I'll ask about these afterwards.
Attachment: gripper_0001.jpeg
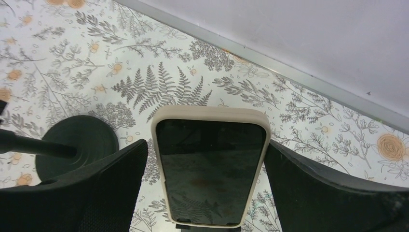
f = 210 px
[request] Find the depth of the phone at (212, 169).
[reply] 14.6 cm.
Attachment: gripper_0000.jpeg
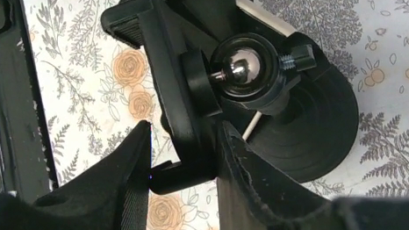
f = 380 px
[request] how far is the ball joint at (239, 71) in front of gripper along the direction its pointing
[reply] 2.0 cm.
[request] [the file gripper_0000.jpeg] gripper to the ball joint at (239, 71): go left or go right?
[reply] Right.
